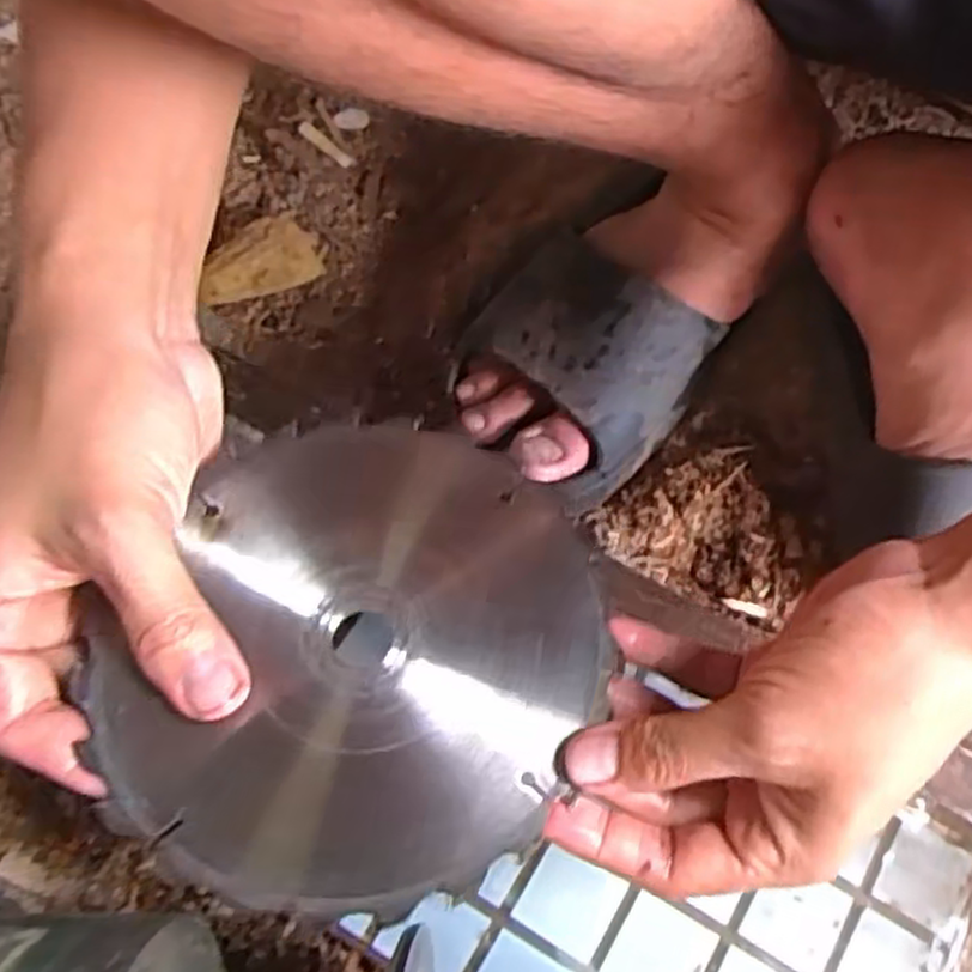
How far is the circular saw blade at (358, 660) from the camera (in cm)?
30.3
